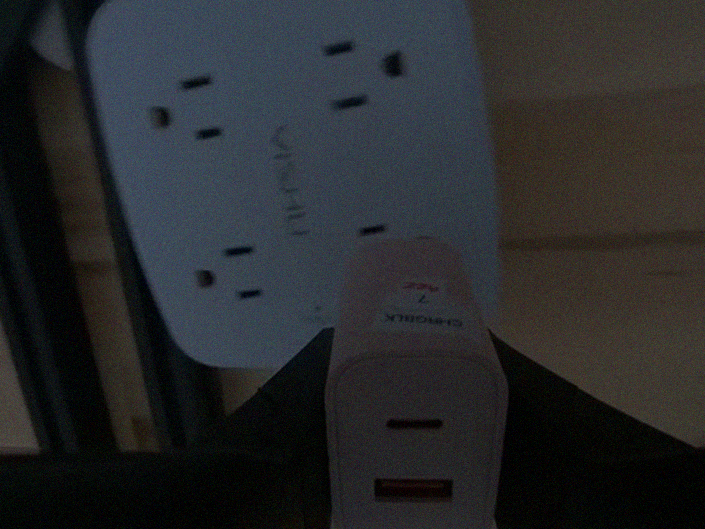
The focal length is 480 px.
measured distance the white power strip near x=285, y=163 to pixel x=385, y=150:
0.026 metres
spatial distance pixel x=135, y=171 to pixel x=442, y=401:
0.107 metres
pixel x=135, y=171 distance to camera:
0.133 metres
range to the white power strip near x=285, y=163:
0.124 metres
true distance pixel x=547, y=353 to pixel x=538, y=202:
0.054 metres
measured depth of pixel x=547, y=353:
0.168 metres
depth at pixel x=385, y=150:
0.119 metres
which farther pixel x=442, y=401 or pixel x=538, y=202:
pixel x=538, y=202
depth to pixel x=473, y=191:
0.119 metres
